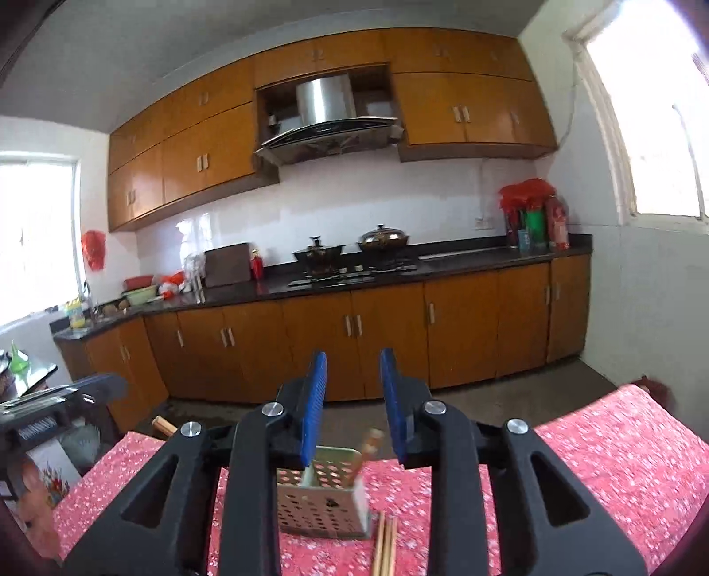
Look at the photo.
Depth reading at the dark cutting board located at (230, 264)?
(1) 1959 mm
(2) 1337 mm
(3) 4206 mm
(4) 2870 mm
(1)
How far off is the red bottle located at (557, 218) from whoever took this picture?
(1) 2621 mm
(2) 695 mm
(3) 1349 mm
(3)
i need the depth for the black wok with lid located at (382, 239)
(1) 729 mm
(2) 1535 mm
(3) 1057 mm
(2)
